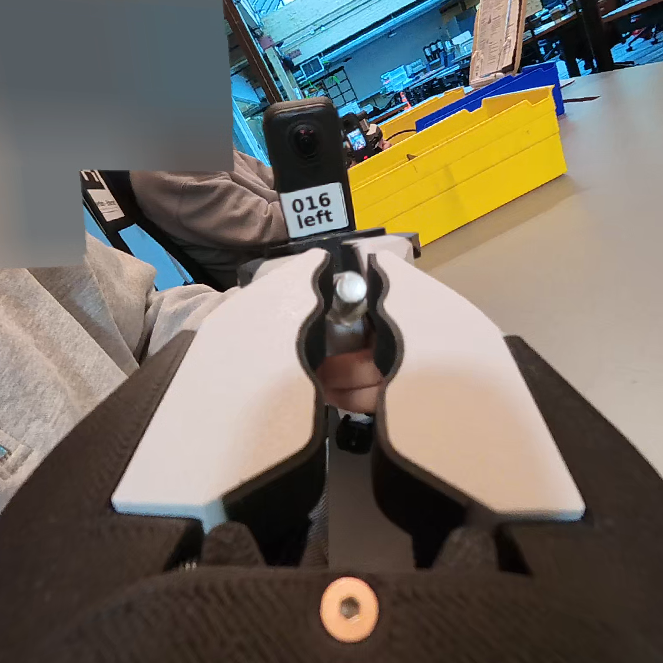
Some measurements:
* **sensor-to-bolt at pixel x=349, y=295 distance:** 13.5cm
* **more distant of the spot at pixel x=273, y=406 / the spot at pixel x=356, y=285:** the spot at pixel x=356, y=285
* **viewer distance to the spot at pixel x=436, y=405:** 8.1cm
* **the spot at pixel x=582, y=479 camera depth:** 7.0cm
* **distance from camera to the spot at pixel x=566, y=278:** 35.1cm
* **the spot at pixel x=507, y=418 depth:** 7.9cm
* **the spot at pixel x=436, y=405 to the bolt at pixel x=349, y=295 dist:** 6.0cm
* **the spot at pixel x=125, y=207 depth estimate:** 102.5cm
